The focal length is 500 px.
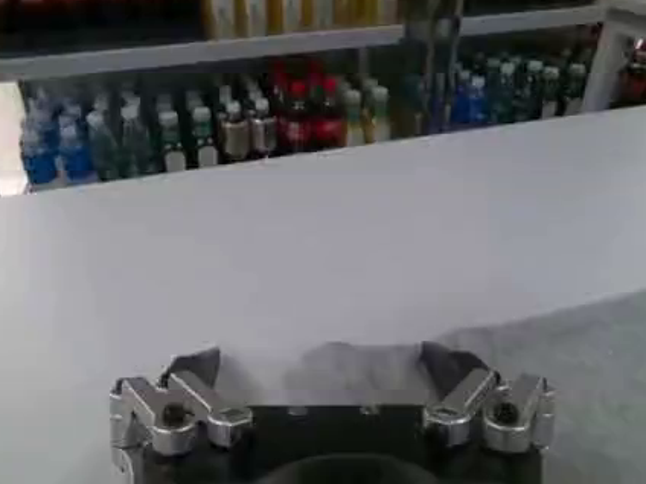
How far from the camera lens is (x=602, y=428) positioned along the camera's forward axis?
20.2 centimetres

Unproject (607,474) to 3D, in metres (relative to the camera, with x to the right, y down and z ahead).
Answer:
(0.101, 0.083, 0.185)

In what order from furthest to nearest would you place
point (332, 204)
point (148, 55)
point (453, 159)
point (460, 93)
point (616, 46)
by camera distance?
point (460, 93)
point (616, 46)
point (148, 55)
point (453, 159)
point (332, 204)

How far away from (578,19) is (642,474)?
131.8 cm

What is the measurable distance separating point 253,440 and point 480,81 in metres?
1.299

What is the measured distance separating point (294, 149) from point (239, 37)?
0.286 meters

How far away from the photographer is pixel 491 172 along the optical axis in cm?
38.5

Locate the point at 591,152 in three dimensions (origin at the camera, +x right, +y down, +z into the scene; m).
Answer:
(0.214, -0.071, 0.412)

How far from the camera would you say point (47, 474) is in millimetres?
181

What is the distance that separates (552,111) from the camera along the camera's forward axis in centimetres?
137.6

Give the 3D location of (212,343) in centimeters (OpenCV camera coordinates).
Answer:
(-5.3, 4.8, 23.7)

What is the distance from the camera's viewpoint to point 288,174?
1.259 feet

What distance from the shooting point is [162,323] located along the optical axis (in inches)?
9.74

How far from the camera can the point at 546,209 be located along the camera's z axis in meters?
0.341

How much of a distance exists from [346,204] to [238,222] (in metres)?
0.075

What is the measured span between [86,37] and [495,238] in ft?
3.186

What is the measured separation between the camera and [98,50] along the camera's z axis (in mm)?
965

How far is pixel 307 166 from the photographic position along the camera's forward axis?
0.393 m

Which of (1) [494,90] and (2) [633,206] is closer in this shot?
(2) [633,206]

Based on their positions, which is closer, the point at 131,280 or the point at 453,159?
the point at 131,280

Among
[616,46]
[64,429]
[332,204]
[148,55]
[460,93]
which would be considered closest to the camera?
[64,429]

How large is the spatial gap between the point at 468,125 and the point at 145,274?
1181 millimetres

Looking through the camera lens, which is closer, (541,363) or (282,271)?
(541,363)
